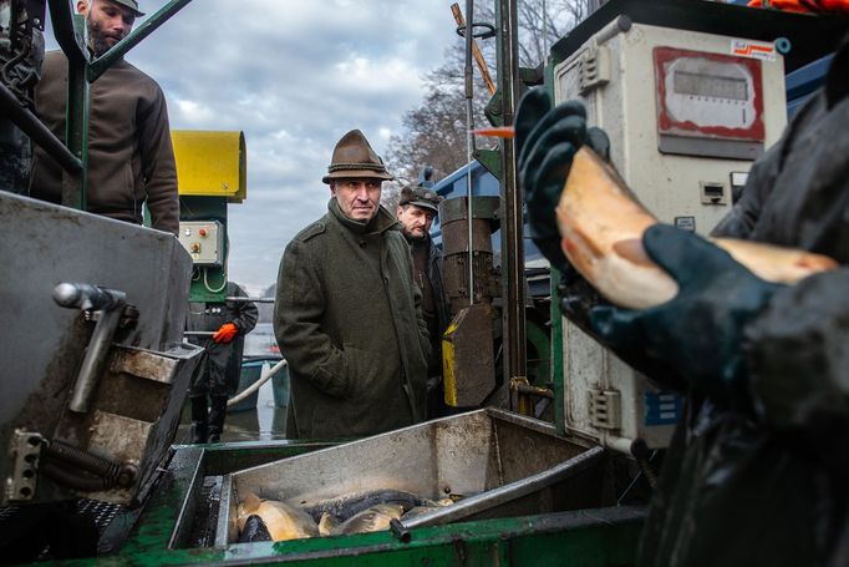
**Does the yellow plastic part near (211, 163) surpass 0.2 metres in width? Write 1 for yes and 0 for no.**
1

**the control box near (669, 170) broader than 0.6 metres
Write 1 for yes and 0 for no.**
0

**How long is the control box near (669, 170) please in metres?**
roughly 0.81 metres

